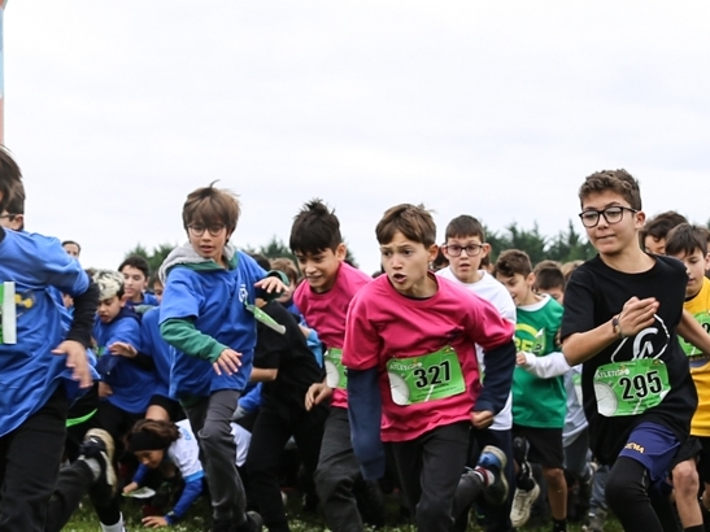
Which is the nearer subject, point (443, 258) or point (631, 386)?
point (631, 386)

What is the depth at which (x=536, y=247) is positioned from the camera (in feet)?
89.2

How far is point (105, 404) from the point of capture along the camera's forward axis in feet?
29.8

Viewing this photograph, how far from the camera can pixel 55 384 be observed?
5698 millimetres

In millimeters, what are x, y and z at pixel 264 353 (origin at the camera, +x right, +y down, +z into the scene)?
(-433, 420, 7828)

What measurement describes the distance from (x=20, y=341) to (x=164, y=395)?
9.86 feet

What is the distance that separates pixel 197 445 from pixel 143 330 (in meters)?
0.71

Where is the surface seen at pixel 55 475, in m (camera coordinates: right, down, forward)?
(-1.01, 0.71, 5.59)

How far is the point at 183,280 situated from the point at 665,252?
2.26 meters

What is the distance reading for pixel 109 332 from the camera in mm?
9373

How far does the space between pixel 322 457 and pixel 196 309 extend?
3.38 ft

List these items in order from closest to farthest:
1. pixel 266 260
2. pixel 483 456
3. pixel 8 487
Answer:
1. pixel 8 487
2. pixel 483 456
3. pixel 266 260

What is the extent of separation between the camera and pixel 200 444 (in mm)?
7800

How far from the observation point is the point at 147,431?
8014 mm

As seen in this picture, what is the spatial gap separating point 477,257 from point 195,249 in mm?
1359

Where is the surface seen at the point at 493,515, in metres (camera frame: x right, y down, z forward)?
(0.60, 1.08, 7.00)

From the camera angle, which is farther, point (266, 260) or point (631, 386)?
point (266, 260)

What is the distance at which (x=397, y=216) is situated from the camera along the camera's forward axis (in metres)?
6.21

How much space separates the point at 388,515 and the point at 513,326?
3317mm

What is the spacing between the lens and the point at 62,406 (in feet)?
18.8

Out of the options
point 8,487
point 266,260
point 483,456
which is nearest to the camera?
point 8,487

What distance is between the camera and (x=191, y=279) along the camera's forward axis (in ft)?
24.9

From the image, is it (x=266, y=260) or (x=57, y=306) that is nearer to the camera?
(x=57, y=306)
